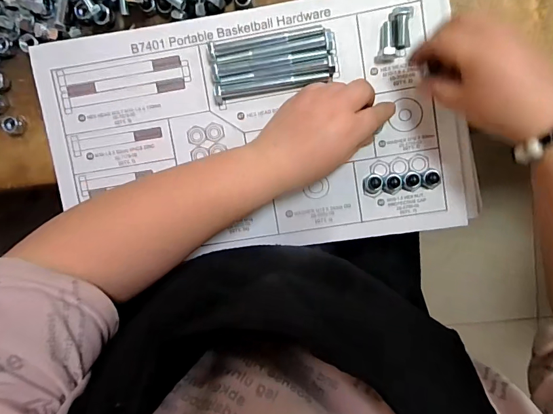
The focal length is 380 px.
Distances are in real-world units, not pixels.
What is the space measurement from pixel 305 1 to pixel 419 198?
20.8 centimetres

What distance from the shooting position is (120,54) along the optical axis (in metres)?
0.36

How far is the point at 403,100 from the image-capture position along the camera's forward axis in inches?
13.75

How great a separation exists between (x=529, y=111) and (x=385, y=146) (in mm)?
124

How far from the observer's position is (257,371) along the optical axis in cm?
19.3

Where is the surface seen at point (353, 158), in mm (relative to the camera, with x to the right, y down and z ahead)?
(71, -45, 357)

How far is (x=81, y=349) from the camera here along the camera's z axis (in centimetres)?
22.0

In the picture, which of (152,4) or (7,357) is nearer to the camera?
(7,357)

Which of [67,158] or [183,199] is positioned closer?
[183,199]

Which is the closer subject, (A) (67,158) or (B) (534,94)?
(B) (534,94)

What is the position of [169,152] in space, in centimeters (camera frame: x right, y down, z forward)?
(-10.3, -5.3, 37.0)

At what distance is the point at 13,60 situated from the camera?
1.268 ft

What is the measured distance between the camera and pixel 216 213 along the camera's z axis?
29.5 centimetres

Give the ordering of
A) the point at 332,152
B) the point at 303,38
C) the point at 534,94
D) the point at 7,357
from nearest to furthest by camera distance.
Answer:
the point at 7,357 → the point at 534,94 → the point at 332,152 → the point at 303,38

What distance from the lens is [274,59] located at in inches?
13.70

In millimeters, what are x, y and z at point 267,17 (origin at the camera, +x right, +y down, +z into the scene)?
(-8, -174, 352)

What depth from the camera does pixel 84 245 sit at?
26.0 cm

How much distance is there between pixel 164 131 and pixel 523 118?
11.58 inches

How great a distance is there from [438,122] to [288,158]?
0.500 ft

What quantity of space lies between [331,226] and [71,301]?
0.23m

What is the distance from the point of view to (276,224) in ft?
1.22

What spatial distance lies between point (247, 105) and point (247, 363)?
0.24 meters

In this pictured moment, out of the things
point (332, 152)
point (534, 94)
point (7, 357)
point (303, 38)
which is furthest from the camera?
point (303, 38)
